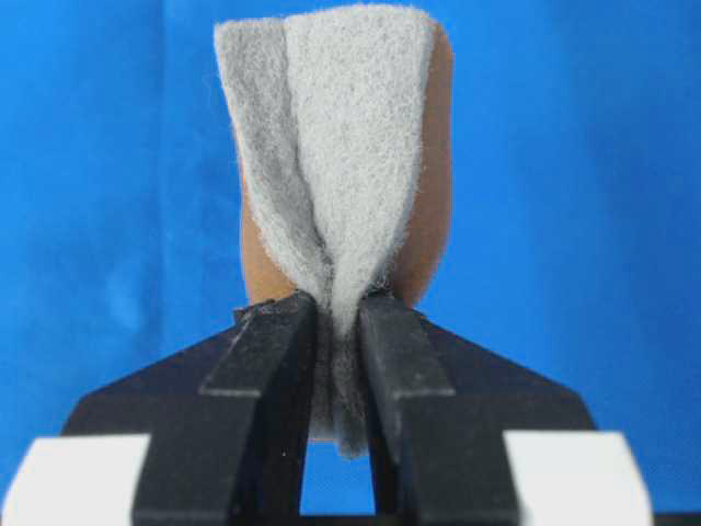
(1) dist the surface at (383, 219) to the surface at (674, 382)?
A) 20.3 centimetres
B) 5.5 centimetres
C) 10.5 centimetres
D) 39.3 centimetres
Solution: A
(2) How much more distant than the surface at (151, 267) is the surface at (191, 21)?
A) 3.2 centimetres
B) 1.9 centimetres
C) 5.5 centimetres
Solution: C
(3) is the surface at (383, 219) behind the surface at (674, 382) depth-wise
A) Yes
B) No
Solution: B
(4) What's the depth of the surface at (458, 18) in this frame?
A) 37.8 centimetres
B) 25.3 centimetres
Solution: A
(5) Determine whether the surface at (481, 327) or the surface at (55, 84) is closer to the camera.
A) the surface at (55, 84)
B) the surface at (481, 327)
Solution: B
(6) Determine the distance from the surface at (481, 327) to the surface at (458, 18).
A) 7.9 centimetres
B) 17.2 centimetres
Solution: B
